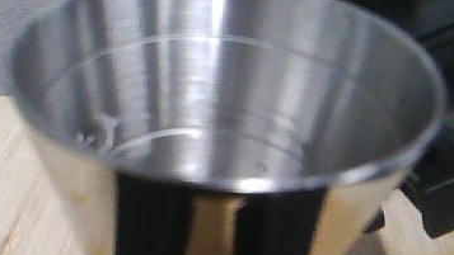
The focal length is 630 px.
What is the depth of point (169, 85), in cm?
9.1
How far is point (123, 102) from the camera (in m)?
0.089
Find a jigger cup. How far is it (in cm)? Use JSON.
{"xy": [227, 124], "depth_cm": 9.3}
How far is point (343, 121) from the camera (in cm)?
8.4
